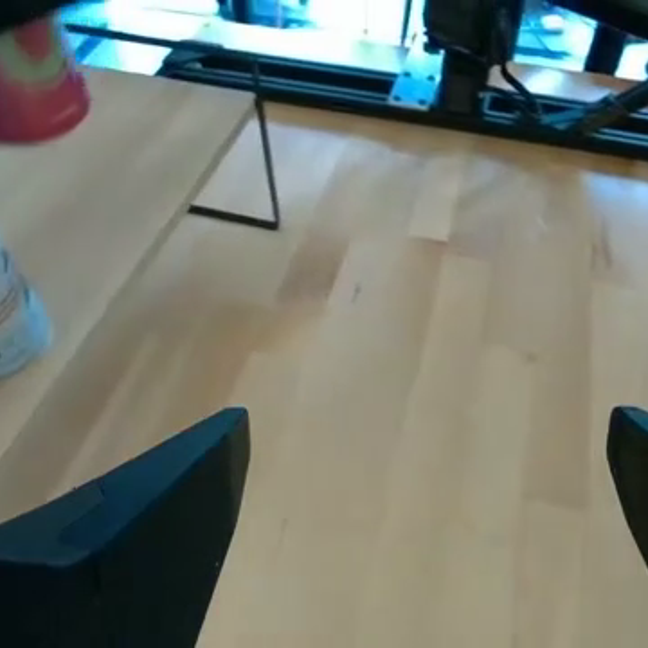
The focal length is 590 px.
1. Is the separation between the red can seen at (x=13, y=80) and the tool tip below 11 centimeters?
No
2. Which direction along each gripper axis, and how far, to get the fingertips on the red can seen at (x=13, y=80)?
Left by 17.3 centimeters, up by 7.3 centimeters, forward by 19.0 centimeters
